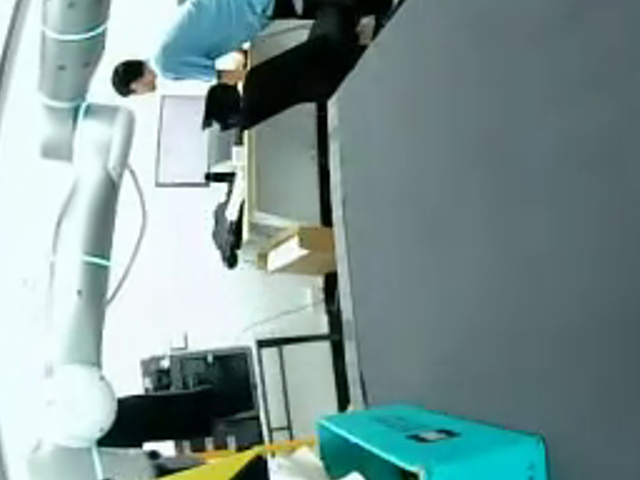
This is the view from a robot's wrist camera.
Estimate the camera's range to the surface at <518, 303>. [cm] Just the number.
55.7
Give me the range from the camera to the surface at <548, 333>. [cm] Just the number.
50.8
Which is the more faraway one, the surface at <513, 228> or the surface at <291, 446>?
surface at <291, 446>
